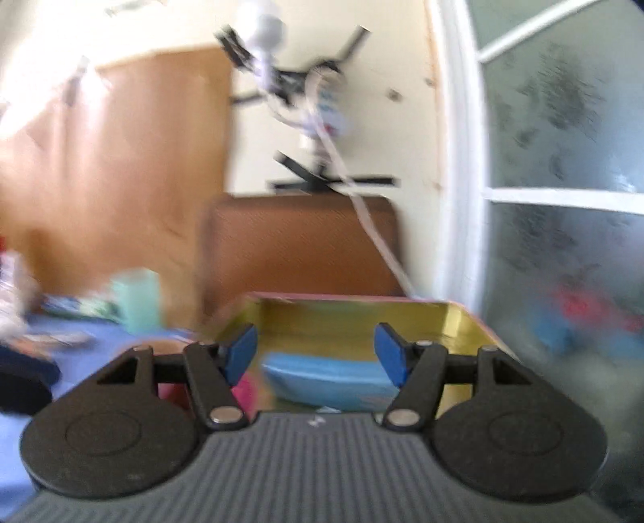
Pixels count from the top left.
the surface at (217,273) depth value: 51.1 centimeters
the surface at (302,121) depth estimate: 45.0 centimeters
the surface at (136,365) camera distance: 7.2 centimeters
